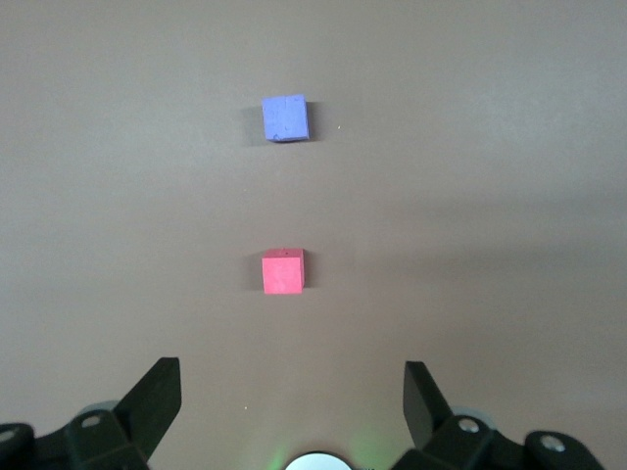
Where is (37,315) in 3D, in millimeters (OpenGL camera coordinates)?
(-512, -141, -691)

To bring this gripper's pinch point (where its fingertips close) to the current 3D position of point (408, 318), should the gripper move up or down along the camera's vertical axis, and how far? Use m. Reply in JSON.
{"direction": "down", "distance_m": 0.077}

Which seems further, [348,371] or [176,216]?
[348,371]

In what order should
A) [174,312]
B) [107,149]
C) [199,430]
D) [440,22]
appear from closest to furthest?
[440,22], [107,149], [174,312], [199,430]

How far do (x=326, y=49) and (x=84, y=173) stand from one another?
0.45 meters

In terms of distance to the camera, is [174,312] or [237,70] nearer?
[237,70]

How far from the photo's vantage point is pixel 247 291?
667 millimetres

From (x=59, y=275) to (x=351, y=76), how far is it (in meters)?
0.61

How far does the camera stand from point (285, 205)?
2.083ft

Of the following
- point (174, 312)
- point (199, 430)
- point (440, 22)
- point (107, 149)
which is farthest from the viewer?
point (199, 430)

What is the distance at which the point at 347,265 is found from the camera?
651mm

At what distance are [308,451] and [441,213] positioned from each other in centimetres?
51.3

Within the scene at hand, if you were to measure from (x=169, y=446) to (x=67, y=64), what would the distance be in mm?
707

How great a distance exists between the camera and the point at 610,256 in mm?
631

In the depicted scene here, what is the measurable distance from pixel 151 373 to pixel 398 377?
0.62m

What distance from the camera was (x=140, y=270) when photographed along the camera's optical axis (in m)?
0.67

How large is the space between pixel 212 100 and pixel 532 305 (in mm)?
640

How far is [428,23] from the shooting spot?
57.2 cm

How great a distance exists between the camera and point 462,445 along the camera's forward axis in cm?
9.8

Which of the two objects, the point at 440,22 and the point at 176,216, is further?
the point at 176,216

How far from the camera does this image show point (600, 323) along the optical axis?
2.147ft

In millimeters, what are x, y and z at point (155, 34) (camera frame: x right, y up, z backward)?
(-252, 320, -589)

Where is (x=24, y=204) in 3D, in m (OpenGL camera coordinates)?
(-0.505, 0.061, -0.650)

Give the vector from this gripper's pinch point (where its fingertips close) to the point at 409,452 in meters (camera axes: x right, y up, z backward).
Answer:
(0.032, 0.012, 0.075)

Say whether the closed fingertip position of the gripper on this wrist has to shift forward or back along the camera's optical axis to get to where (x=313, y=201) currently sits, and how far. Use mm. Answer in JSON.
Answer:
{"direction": "forward", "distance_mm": 467}

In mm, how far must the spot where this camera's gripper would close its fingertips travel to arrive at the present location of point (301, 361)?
550

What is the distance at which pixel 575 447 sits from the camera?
9.5 centimetres
